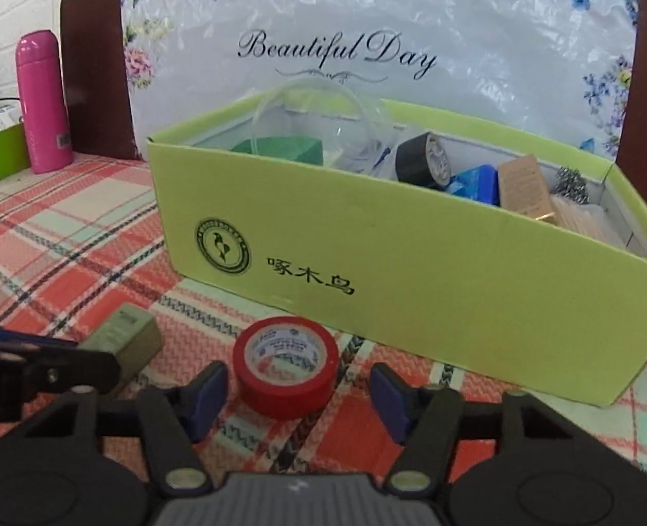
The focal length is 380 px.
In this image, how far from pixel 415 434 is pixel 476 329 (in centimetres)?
10.3

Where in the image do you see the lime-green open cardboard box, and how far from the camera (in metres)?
(424, 272), 0.158 metres

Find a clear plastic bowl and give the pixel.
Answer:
(321,120)

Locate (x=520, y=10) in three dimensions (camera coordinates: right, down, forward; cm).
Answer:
(14.4, -18.1, 20.3)

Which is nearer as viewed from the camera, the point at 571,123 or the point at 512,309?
the point at 512,309

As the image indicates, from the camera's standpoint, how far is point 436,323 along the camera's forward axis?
17.0cm

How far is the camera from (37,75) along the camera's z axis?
339 mm

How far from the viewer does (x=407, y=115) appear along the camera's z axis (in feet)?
0.888

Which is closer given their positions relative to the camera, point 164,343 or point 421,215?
point 421,215

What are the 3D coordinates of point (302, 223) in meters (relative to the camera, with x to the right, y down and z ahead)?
(-0.009, -0.018, 0.169)

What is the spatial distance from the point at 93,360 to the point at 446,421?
12.7 cm

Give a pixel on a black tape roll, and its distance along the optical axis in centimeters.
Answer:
[422, 159], 19.0 centimeters

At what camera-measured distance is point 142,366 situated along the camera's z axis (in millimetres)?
166

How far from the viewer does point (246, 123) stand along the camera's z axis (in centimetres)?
26.2

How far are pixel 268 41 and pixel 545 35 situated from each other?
225 mm

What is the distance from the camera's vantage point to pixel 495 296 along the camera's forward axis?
149 millimetres

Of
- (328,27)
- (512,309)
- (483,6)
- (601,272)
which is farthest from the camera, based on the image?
(328,27)

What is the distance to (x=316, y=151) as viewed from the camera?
0.241 m

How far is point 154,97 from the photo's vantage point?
0.360 meters

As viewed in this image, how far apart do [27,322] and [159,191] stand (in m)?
0.121
